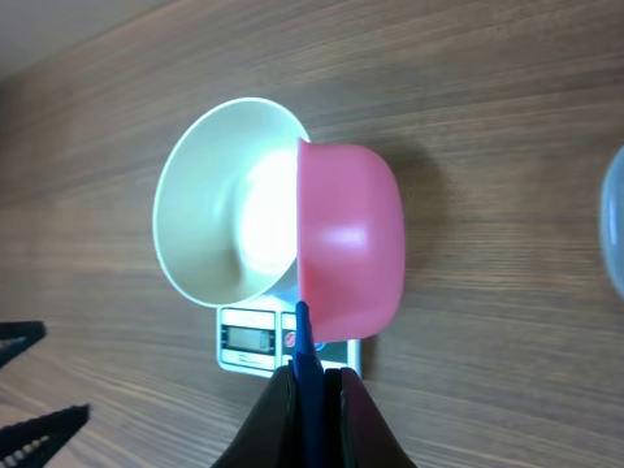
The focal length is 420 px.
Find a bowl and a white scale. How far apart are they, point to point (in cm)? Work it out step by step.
Bowl: at (225, 195), depth ≈ 40.6 cm
White scale: at (254, 324), depth ≈ 39.7 cm
Difference across the image ≈ 12.5 cm
Depth difference = 40.6 − 39.7 = 0.9 cm
Straight-line distance = √(difference across the image² + depth difference²) = √(12.5² + 0.9²) = 12.5 cm
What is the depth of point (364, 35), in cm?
41.1
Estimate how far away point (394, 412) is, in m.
0.34
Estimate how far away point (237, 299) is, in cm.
33.7
